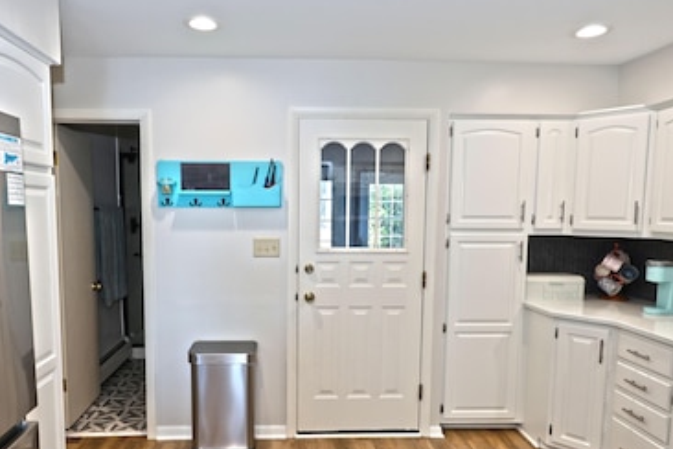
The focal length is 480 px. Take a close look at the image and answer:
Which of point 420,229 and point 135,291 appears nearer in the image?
point 420,229

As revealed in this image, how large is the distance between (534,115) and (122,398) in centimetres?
362

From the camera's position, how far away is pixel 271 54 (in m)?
2.98

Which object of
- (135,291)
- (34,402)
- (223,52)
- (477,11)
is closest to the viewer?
(34,402)

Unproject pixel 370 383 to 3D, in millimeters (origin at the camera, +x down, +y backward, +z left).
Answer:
(1063, -3190, -210)

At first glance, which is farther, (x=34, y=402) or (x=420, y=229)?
(x=420, y=229)

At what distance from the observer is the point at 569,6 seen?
2395mm

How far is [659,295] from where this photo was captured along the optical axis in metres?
3.00

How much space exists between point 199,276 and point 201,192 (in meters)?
0.54

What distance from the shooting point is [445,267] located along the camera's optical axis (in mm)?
3238

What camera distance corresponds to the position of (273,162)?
2998 mm

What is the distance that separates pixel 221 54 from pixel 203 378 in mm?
1954

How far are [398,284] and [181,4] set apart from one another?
6.68 feet

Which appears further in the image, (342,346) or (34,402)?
(342,346)

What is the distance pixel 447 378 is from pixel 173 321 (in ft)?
6.06

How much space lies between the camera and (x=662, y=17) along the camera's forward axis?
258 cm

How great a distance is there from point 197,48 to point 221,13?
1.76 feet

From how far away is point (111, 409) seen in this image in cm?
339

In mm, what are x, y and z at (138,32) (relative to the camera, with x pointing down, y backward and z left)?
(-1004, -2519, 1050)

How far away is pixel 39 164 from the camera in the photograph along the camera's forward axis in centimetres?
185

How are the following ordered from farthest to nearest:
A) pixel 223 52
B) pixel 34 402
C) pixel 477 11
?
1. pixel 223 52
2. pixel 477 11
3. pixel 34 402

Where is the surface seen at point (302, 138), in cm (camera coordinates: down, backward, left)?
(-53, -308, 23)

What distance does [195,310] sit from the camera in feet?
9.90
